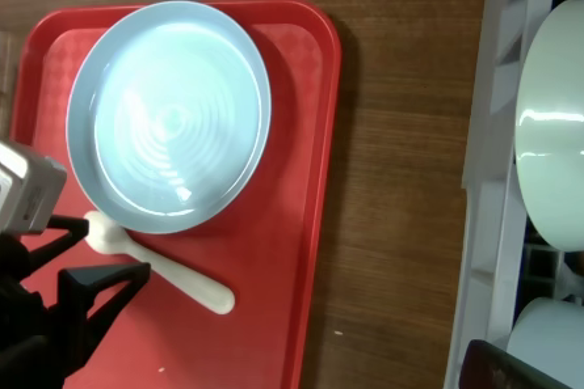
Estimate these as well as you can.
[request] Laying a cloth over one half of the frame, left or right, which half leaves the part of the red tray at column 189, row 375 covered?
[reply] left
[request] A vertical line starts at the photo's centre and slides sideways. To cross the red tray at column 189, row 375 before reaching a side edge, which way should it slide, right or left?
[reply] left
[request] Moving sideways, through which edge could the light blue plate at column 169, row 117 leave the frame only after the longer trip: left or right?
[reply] right
